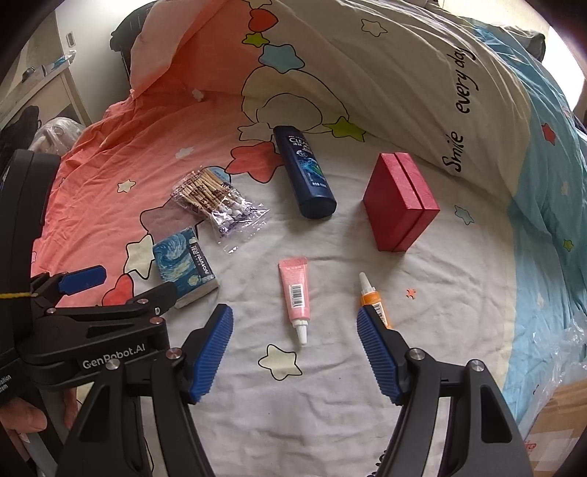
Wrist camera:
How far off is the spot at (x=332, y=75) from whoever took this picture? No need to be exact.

About 234 mm.

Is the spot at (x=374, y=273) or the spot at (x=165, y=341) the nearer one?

The spot at (x=165, y=341).

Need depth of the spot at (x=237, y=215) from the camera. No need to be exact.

About 210 mm.

